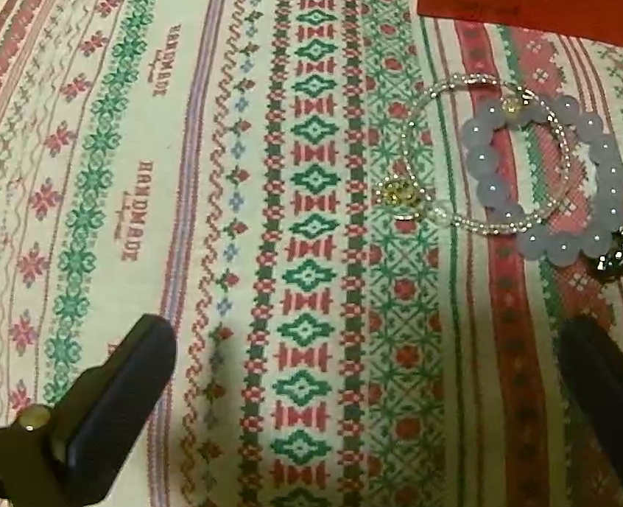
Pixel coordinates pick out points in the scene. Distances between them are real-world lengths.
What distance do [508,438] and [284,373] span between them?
0.236 feet

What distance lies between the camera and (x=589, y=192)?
0.144m

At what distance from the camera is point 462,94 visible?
16.0cm

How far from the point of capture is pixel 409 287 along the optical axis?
0.142m

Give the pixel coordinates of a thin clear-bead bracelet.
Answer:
(420, 163)

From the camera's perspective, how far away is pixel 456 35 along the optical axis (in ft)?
0.560

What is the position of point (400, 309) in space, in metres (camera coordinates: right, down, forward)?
(0.028, 0.018, 0.140)

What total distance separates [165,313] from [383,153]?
95mm

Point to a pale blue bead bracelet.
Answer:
(547, 173)

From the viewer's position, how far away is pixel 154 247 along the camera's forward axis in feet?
0.521

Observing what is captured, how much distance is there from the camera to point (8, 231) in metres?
0.175

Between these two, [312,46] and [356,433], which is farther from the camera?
[312,46]

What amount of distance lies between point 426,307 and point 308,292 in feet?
0.124

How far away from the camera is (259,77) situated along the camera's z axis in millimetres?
171

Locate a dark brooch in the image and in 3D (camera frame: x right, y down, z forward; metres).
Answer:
(621, 252), at (0.103, 0.003, 0.127)

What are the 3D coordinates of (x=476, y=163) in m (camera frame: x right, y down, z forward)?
(0.059, -0.031, 0.152)

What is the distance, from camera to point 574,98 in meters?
0.153

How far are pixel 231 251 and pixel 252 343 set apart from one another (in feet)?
0.108

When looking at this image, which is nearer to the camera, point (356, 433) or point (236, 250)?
point (356, 433)
